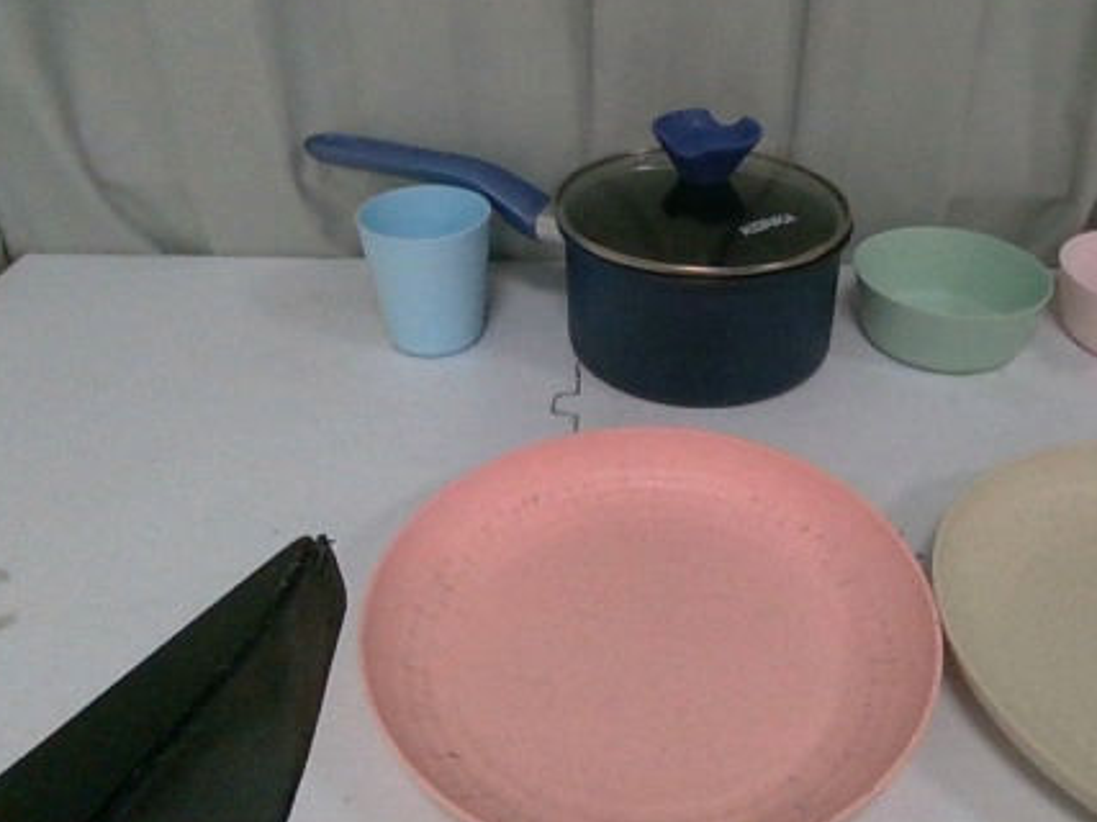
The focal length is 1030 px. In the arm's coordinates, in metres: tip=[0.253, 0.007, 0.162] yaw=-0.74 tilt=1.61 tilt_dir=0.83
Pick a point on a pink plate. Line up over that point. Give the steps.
Pink plate: at (651, 638)
Where the gripper would land: below the picture
Gap right in the picture ≈ 0.004 m
Gap up in the picture ≈ 0.242 m
Picture right, in the arm's axes = (cos(yaw), sin(yaw)) = (cos(-0.74), sin(-0.74)) = (0.738, -0.674)
Picture up, in the arm's axes = (-sin(yaw), cos(yaw)) = (0.674, 0.738)
Move = gap right × picture right + gap up × picture up = 0.004 × (0.738, -0.674) + 0.242 × (0.674, 0.738) = (0.166, 0.176) m
Target = tip + move = (0.253, 0.007) + (0.166, 0.176) = (0.419, 0.183) m
Length of the move = √(0.166² + 0.176²) = 0.242 m
Already lined up (within 0.02 m)? 0.242 ≥ 0.02, so no
